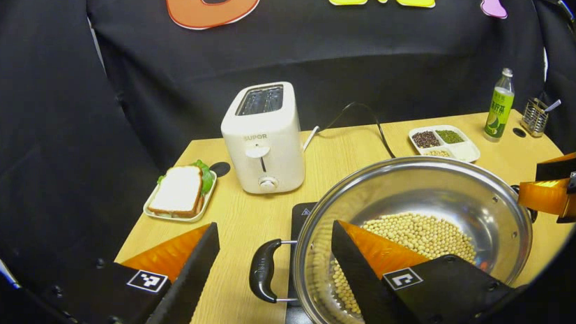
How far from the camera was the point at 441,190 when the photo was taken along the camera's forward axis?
24.0 cm

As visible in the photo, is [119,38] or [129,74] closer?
[119,38]

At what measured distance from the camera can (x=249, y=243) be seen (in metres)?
0.316

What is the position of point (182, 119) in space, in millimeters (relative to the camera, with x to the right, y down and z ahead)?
(-336, -144, 640)

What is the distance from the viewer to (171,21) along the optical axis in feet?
1.408

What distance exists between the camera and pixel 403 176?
24.3cm

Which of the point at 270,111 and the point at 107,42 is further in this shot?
the point at 107,42

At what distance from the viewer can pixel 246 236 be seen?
327 mm

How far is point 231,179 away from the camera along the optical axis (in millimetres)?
440

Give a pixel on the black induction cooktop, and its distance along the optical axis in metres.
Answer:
[299,216], 0.301 metres

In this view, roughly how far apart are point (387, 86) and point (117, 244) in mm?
1009

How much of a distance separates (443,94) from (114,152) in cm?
107.9

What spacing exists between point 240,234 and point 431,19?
0.766 meters

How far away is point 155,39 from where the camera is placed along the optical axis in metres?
0.453

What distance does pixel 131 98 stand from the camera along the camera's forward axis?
0.561 metres

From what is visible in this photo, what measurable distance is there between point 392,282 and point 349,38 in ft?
1.955

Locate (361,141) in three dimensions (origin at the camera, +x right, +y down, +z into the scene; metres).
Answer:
(0.173, -0.051, 0.502)

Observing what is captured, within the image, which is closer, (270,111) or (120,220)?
(270,111)
